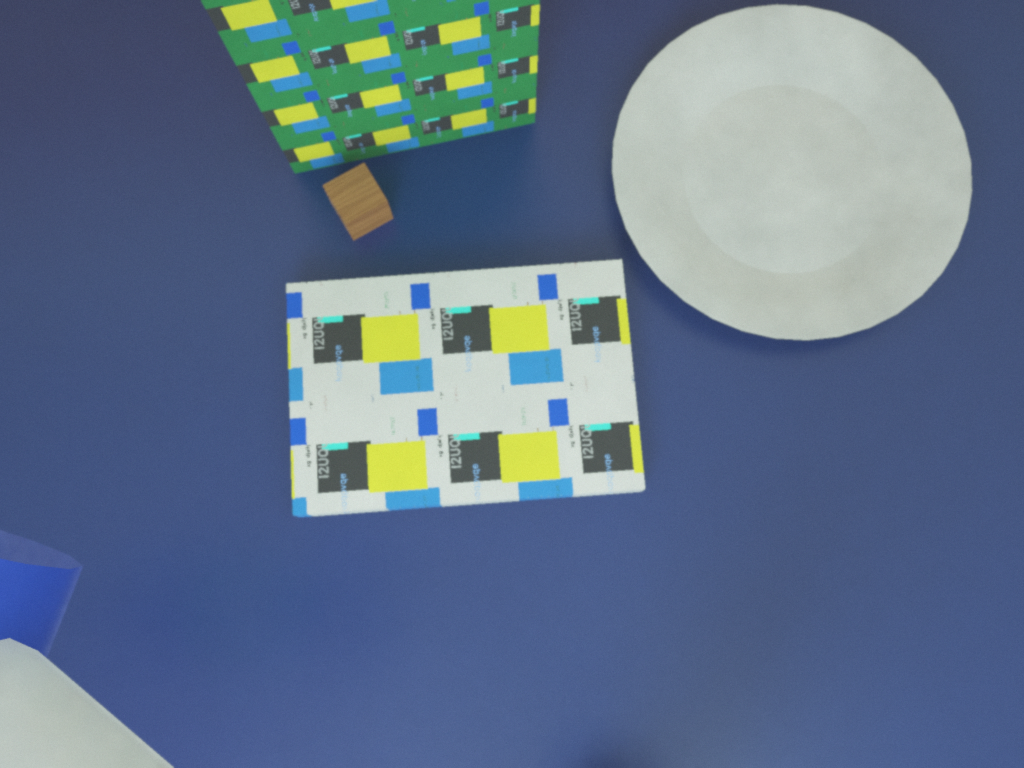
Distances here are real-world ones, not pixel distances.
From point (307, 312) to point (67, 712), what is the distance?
45.5 centimetres

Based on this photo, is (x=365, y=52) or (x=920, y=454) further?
(x=920, y=454)

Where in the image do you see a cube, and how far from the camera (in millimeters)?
(358,201), 696 millimeters

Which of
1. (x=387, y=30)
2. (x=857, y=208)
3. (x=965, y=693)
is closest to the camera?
(x=387, y=30)

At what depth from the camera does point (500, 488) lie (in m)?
0.668

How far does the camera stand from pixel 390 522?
0.684m

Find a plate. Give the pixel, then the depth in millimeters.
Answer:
(792, 172), 732 millimeters

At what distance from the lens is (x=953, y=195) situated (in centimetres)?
71.0

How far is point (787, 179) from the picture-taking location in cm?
73.1

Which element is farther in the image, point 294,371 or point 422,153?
point 422,153

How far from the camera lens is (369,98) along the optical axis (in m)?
0.654

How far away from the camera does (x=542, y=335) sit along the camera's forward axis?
69.0 centimetres

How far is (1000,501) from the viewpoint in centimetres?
68.5

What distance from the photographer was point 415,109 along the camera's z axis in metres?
0.683

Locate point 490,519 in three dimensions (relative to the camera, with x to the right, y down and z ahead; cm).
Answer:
(-1.5, 9.7, 68.4)

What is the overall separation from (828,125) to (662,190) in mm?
142

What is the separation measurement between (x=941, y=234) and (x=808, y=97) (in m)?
0.147

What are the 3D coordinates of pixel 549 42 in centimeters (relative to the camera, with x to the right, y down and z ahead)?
(3.0, -27.0, 75.9)

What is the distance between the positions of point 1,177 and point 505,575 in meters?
0.490
